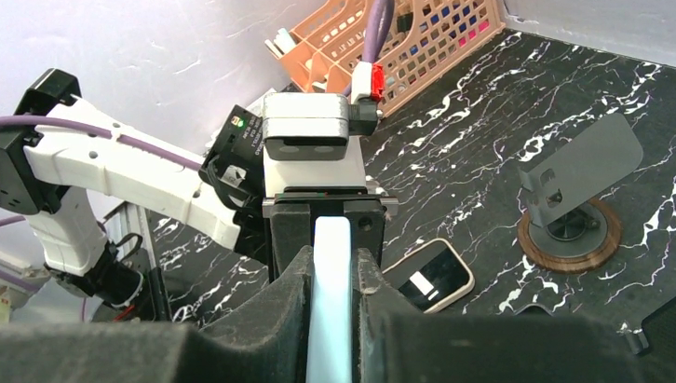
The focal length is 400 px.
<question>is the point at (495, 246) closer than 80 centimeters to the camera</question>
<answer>Yes</answer>
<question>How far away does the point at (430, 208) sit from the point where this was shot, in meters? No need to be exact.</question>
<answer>The point at (430, 208) has a depth from the camera of 0.50 meters.</answer>
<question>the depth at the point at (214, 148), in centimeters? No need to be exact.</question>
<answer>The point at (214, 148) has a depth from the camera of 28 centimeters.</answer>
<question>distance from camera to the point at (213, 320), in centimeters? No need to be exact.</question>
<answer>The point at (213, 320) sits 56 centimeters from the camera.</answer>
